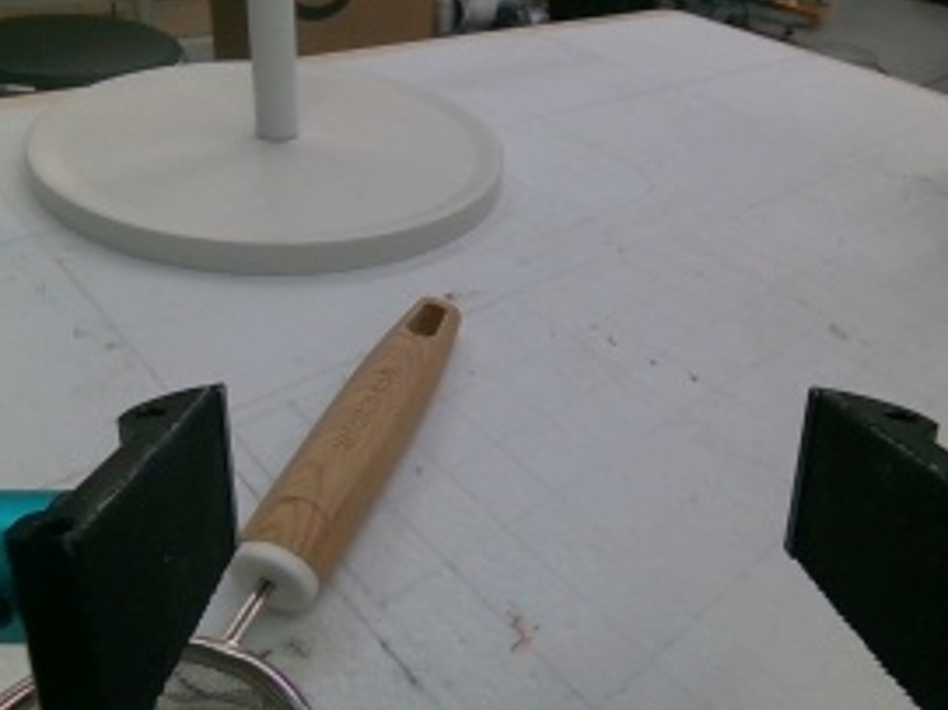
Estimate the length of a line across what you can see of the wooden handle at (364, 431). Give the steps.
Physical size: about 2.0 cm
Edges: (330, 410), (398, 453)
Size in the image = sqrt((398 - 330)^2 + (453 - 410)^2) = 80 px
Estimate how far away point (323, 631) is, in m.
0.167
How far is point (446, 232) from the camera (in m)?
0.303
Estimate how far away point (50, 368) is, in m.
0.223
